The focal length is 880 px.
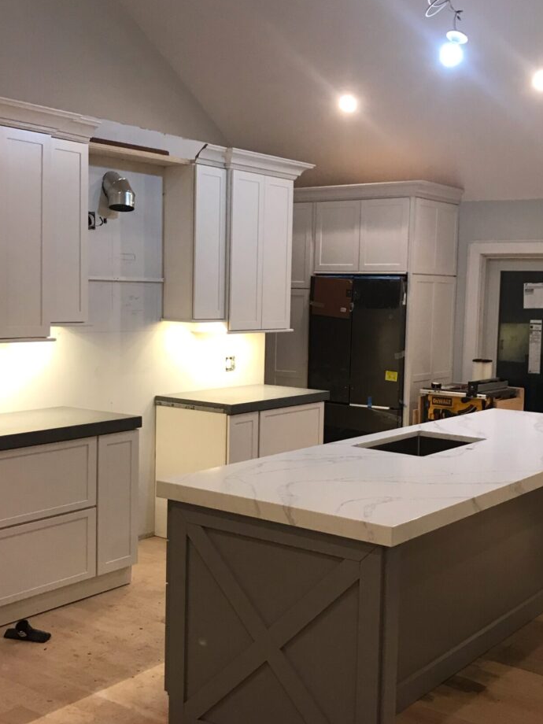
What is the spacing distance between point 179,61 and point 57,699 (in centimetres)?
428

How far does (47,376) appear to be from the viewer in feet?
15.4

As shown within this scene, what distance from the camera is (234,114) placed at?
6352 millimetres

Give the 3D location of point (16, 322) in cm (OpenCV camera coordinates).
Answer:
(-121, -19, 418)

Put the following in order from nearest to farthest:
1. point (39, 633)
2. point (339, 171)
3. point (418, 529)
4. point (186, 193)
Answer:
point (418, 529) < point (39, 633) < point (186, 193) < point (339, 171)

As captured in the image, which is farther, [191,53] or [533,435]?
[191,53]

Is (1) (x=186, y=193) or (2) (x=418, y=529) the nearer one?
(2) (x=418, y=529)

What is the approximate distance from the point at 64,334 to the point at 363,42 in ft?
8.23

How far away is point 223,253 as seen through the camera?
542cm

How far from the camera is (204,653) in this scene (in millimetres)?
2810

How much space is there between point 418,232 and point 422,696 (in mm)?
3925

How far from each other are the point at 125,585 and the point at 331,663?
218cm

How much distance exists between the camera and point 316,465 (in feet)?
10.4

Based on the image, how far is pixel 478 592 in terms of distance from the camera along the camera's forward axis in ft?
11.8

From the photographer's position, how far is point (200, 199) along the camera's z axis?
5.22 metres

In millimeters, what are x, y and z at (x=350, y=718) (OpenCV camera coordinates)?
(226, 1018, 2505)

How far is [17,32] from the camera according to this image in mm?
4938

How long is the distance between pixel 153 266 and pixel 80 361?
31.3 inches

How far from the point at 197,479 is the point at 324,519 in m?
0.56

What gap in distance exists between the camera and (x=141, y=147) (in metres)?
4.94

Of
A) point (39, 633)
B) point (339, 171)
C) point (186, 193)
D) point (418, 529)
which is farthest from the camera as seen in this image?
point (339, 171)

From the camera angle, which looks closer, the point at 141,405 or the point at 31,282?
the point at 31,282

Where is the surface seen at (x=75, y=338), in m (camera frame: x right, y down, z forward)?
(-1.08, -0.13, 4.84)
